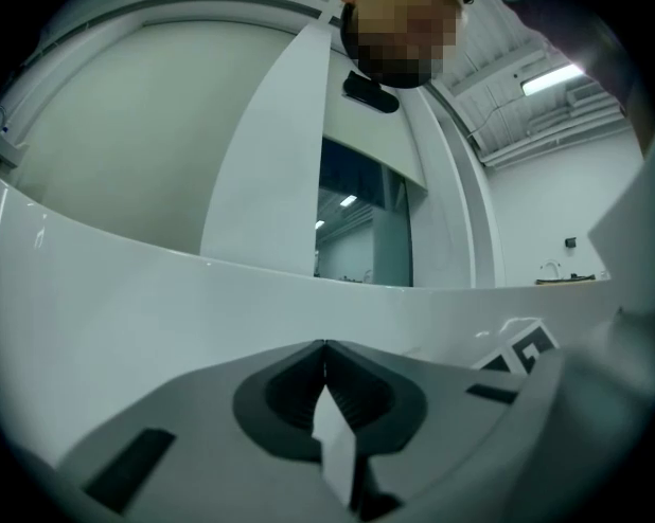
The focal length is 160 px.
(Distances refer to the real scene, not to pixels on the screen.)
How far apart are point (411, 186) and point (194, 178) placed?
4.034ft

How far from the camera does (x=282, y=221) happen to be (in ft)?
0.956

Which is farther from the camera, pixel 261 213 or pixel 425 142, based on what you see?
pixel 425 142

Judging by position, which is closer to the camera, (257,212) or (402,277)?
(257,212)

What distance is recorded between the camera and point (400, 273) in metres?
1.012

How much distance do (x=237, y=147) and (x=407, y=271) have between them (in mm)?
1088

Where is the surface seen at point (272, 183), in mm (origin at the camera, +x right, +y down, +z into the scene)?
(-108, -155, 290)

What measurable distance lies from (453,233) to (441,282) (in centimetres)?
29.2

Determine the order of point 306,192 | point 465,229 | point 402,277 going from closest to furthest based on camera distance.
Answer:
point 306,192, point 465,229, point 402,277

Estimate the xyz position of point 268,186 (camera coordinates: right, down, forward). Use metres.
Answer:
(-0.115, -0.146, 0.285)

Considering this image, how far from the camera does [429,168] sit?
0.898m

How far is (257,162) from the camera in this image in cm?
27.8

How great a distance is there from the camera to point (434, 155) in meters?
0.868

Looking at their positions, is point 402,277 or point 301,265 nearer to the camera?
point 301,265

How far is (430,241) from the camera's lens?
0.886m

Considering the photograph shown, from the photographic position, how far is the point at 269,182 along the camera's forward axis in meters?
0.287

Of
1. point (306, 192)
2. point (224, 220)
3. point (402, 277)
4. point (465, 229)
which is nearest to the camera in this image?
point (224, 220)

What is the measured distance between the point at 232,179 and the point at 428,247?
1033mm

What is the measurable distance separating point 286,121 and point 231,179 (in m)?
0.222

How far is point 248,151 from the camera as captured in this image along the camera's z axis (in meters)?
0.271

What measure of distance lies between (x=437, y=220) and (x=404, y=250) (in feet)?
0.948

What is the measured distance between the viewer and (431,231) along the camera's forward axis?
885 mm

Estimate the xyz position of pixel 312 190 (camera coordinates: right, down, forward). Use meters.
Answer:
(-0.033, -0.155, 0.327)
